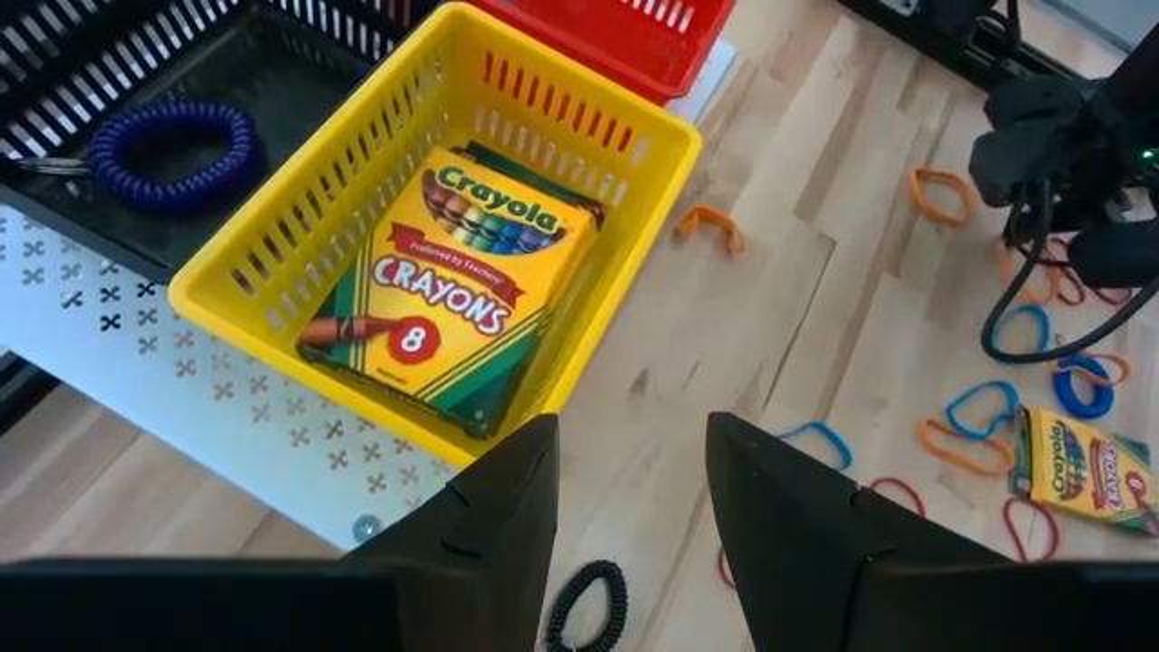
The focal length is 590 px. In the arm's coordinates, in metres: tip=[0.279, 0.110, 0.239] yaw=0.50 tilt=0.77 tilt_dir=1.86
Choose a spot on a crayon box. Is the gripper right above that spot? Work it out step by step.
Crayon box: at (455, 272)
Where the gripper would land: (516, 533)
Error right in the image ≈ -0.040 m
Error up in the image ≈ 0.079 m
Image right, in the arm's axes = (cos(yaw), sin(yaw)) = (cos(0.50), sin(0.50)) = (0.878, 0.479)
Image up, in the arm's axes = (-sin(yaw), cos(yaw)) = (-0.479, 0.878)
Move = error right · image right + error up · image up = -0.040 · (0.878, 0.479) + 0.079 · (-0.479, 0.878) = (-0.073, 0.050) m
Target = tip + move = (0.279, 0.110) + (-0.073, 0.050) = (0.206, 0.160) m
Distance to move = √((-0.073)² + 0.050²) = 0.088 m
Lined up (within 0.02 m)? 0.088 ≥ 0.02, so no
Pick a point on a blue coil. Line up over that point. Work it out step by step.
Blue coil: at (172, 145)
Where the gripper would land: (516, 533)
Error right in the image ≈ -0.156 m
Error up in the image ≈ 0.134 m
Image right, in the arm's axes = (cos(yaw), sin(yaw)) = (cos(0.50), sin(0.50)) = (0.878, 0.479)
Image up, in the arm's axes = (-sin(yaw), cos(yaw)) = (-0.479, 0.878)
Move = error right · image right + error up · image up = -0.156 · (0.878, 0.479) + 0.134 · (-0.479, 0.878) = (-0.201, 0.043) m
Target = tip + move = (0.279, 0.110) + (-0.201, 0.043) = (0.078, 0.153) m
Distance to move = √((-0.201)² + 0.043²) = 0.206 m
Already lined up (within 0.02 m)? 0.206 ≥ 0.02, so no
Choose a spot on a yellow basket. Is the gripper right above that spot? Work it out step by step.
Yellow basket: at (437, 238)
Where the gripper would land: (516, 533)
Error right in the image ≈ -0.048 m
Error up in the image ≈ 0.092 m
Image right, in the arm's axes = (cos(yaw), sin(yaw)) = (cos(0.50), sin(0.50)) = (0.878, 0.479)
Image up, in the arm's axes = (-sin(yaw), cos(yaw)) = (-0.479, 0.878)
Move = error right · image right + error up · image up = -0.048 · (0.878, 0.479) + 0.092 · (-0.479, 0.878) = (-0.086, 0.058) m
Target = tip + move = (0.279, 0.110) + (-0.086, 0.058) = (0.193, 0.168) m
Distance to move = √((-0.086)² + 0.058²) = 0.104 m
Lined up (within 0.02 m)? 0.104 ≥ 0.02, so no
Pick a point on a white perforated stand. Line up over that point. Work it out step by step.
White perforated stand: at (109, 308)
Where the gripper would land: (516, 533)
Error right in the image ≈ -0.161 m
Error up in the image ≈ 0.064 m
Image right, in the arm's axes = (cos(yaw), sin(yaw)) = (cos(0.50), sin(0.50)) = (0.878, 0.479)
Image up, in the arm's axes = (-sin(yaw), cos(yaw)) = (-0.479, 0.878)
Move = error right · image right + error up · image up = -0.161 · (0.878, 0.479) + 0.064 · (-0.479, 0.878) = (-0.172, -0.021) m
Target = tip + move = (0.279, 0.110) + (-0.172, -0.021) = (0.107, 0.089) m
Distance to move = √((-0.172)² + (-0.021)²) = 0.173 m
Already lined up (within 0.02 m)? 0.173 ≥ 0.02, so no
